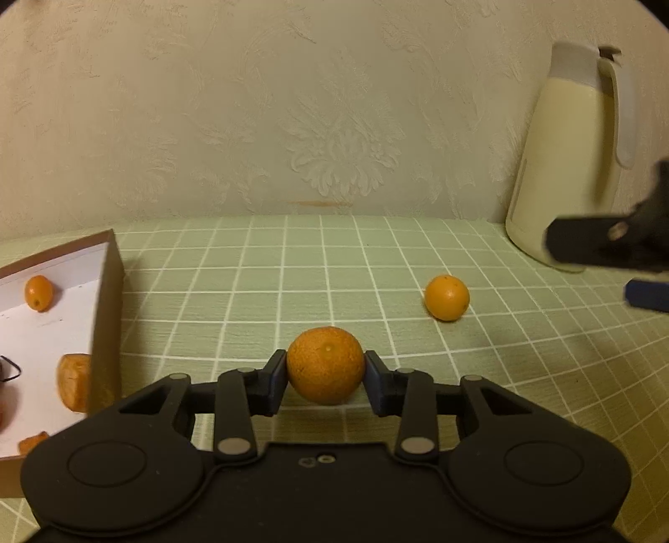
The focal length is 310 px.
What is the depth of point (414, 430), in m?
0.067
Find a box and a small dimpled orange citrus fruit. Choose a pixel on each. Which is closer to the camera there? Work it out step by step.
Box: at (84, 270), depth: about 22.3 cm
Small dimpled orange citrus fruit: at (326, 361), depth: about 13.0 cm
Comparison: 13.0 < 22.3
Answer: small dimpled orange citrus fruit
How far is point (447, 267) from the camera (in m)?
0.277
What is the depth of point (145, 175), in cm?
32.2
